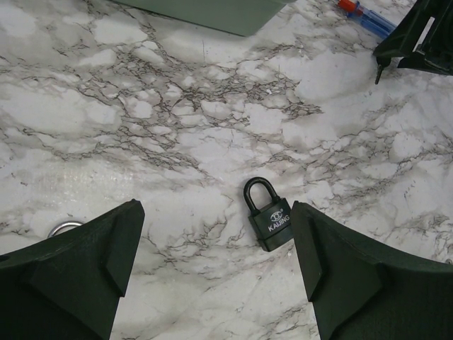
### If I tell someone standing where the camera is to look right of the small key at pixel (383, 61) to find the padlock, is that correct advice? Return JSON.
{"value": "no"}

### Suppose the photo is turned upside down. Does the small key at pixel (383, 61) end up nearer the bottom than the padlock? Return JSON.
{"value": "yes"}

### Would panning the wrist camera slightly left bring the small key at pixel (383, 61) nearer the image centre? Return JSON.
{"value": "no"}

